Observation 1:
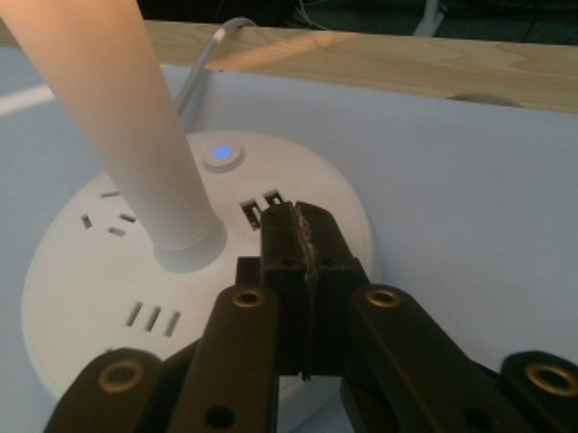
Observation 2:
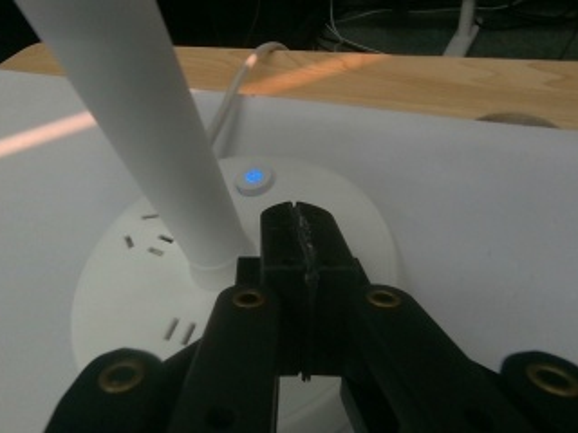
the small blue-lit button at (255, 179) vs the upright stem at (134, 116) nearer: the upright stem
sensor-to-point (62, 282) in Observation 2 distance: 18.1 cm
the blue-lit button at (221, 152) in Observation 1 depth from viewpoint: 15.1 cm
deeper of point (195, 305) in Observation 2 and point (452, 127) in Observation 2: point (452, 127) in Observation 2
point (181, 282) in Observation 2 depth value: 13.3 cm
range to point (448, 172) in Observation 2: 19.2 cm
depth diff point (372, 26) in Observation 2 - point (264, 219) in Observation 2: 145.2 cm
